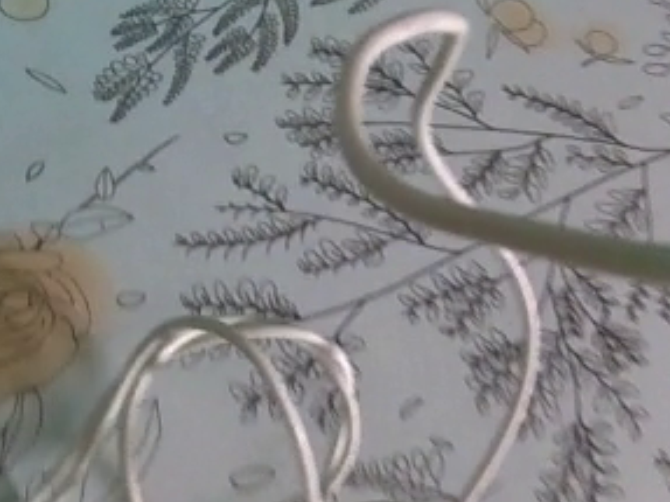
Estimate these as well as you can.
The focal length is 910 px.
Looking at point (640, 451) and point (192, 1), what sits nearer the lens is point (640, 451).
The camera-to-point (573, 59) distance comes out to 20 centimetres.
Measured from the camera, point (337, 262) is 17 centimetres away.
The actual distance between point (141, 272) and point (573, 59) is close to 10 centimetres.
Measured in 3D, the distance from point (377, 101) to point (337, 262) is 4 centimetres.
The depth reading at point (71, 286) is 16 centimetres.
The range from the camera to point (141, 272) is 16 centimetres.
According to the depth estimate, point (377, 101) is 18 centimetres from the camera.
